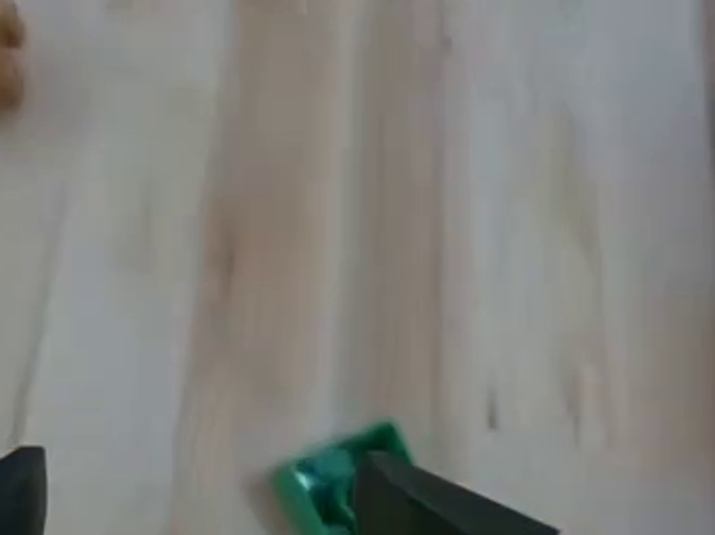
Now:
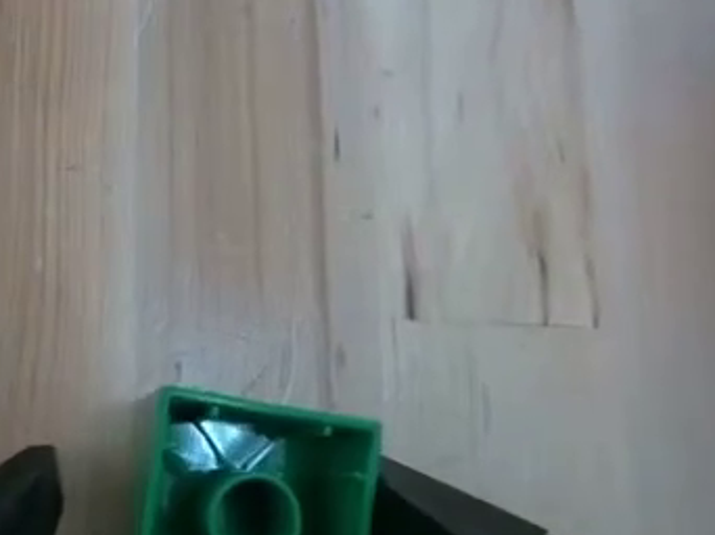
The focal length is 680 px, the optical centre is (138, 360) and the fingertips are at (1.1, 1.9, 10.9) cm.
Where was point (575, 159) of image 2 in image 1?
[597, 343]
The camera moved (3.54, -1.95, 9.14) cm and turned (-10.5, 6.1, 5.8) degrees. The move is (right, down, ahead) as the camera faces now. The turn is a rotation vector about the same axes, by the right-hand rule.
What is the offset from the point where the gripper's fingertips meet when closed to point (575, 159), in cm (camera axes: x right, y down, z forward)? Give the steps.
Same point in image 1: (597, 343)
Lens distortion: small
Corrected for the turn = (597, 343) rotated by (10.5, -6.1, -5.8) degrees = (499, 180)
Shift in x = 499 - 575 = -76 px
Pixels from centre = 499 - 138 = 361 px
Depth = (focal length * move right - pixels from centre * move ahead) / shift = (680 * 3.54 - 361 * 9.14) / (-76) = (2407.2 - 3299.54) / (-76) = -892.34 / (-76) = 11.7 cm
Right of the camera = (x - centre x) * depth / focal length = (575 - 138) * 11.7 / 680 = 7.5 cm
Down from the camera = (y - centre y) * depth / focal length = (159 - 360) * 11.7 / 680 = -3.5 cm
From the fingertips = (right, down, depth) - fingertips = (7.5, -3.5, 11.7) - (1.1, 1.9, 10.9) = (6.4, -5.4, 0.8) cm
Would the fingertips close on that exact spot? no
